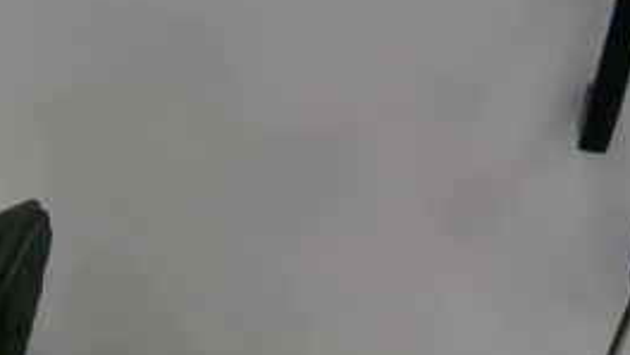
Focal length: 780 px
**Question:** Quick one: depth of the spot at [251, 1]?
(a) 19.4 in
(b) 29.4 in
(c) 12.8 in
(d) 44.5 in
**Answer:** (c)

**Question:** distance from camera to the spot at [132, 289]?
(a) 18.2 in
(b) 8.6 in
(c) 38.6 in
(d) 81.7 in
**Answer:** (a)

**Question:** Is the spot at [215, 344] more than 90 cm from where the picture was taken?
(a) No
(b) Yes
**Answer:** (a)

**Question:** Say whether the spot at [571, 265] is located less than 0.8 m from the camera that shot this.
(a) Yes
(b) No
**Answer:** (a)

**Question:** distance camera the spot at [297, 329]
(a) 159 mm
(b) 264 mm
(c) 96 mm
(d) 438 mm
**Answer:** (d)

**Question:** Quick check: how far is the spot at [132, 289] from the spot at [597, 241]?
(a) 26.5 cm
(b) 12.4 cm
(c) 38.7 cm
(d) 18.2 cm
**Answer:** (a)

